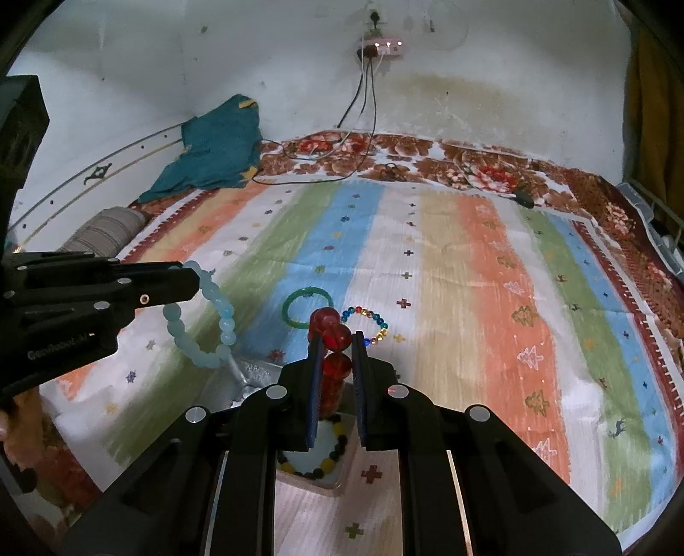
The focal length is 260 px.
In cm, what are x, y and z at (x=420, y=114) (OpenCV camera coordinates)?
(29.6, -62.2, 82.1)

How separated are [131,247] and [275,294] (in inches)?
20.01

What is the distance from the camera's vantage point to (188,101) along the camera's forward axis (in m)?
0.954

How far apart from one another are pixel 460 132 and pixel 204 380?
1.068m

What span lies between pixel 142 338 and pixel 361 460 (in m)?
0.351

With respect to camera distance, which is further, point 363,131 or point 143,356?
point 363,131

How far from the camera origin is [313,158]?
87.7 centimetres

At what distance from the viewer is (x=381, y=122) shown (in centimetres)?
88.5

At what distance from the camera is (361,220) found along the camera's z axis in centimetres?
54.7

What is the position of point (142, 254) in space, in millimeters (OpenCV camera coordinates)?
(-487, -63, 509)

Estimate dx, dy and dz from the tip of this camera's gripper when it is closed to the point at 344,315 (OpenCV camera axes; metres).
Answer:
(0.003, 0.011, 0.222)

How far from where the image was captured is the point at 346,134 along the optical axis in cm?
94.2

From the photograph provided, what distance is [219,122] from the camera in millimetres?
920

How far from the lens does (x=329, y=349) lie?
0.389ft

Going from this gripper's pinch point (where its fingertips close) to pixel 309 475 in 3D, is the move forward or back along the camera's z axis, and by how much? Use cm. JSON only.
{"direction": "forward", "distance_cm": 6.4}

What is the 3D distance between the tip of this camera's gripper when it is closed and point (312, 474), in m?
0.160

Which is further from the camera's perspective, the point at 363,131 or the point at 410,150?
the point at 363,131

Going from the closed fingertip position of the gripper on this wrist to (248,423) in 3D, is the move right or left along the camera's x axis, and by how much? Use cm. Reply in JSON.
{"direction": "left", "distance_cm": 2.7}

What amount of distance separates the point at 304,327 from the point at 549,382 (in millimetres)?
339

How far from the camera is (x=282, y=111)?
0.941 m

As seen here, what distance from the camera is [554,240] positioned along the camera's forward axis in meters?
0.481

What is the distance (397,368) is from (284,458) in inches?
6.25

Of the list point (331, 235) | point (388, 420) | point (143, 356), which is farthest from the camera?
point (331, 235)

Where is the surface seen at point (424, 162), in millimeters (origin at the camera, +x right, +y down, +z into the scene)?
(278, -392, 792)

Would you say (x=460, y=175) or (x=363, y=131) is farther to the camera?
(x=363, y=131)

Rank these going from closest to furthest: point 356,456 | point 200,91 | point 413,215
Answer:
point 356,456
point 413,215
point 200,91

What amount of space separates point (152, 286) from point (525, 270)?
20.56 inches
